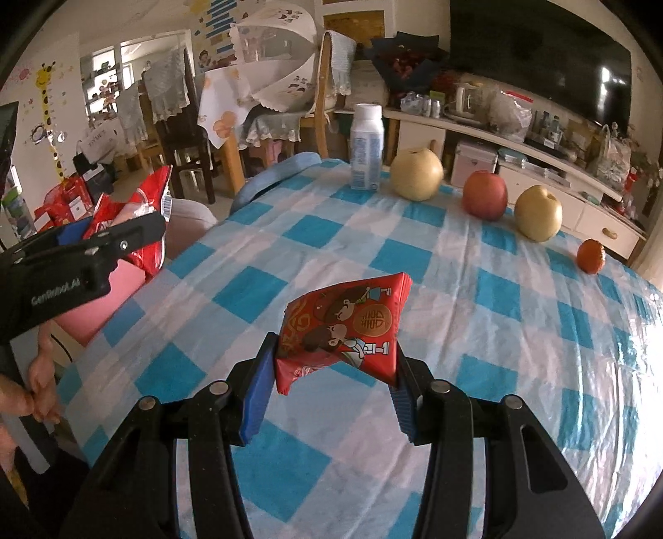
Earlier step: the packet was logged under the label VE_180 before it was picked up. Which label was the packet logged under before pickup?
The packet was logged under the label VE_180.

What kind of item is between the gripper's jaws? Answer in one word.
Packet

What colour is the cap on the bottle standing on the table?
The bottle's cap is white.

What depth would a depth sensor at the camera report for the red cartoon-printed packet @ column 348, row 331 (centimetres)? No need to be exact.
10

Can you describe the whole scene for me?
A black gripper is at a red, cartoon-printed packet over a table with a blue-and-white checked cover. Several pieces of fruit and a white-capped bottle stand toward the far side of the table. Behind it is a lived-in room with a large dark television on the wall, a cluttered cabinet and chairs draped with cloth.

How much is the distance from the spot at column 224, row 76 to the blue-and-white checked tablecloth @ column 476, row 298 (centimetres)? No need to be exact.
136

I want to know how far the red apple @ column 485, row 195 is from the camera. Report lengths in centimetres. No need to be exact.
30

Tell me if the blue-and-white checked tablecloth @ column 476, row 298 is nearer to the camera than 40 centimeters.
yes

